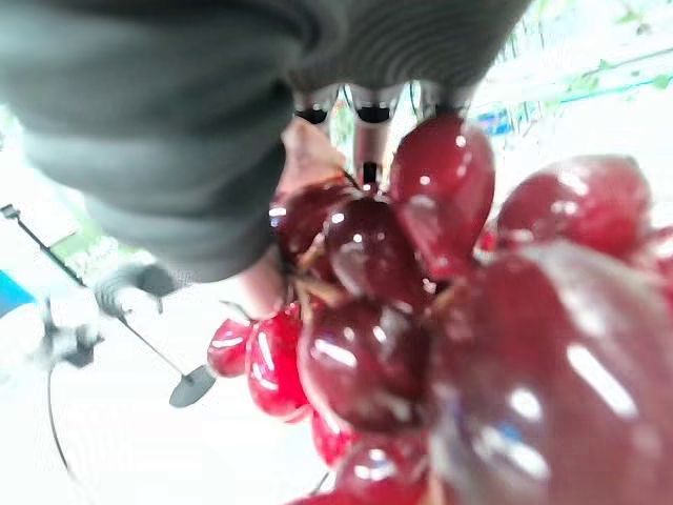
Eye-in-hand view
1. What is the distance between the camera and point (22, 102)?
about 4.2 centimetres
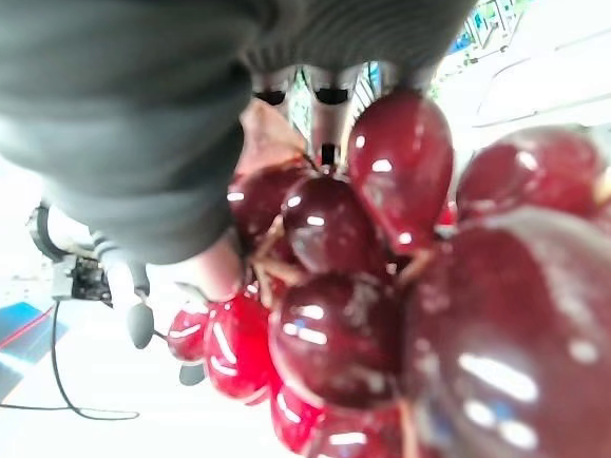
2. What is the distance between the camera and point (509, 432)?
about 5.5 centimetres
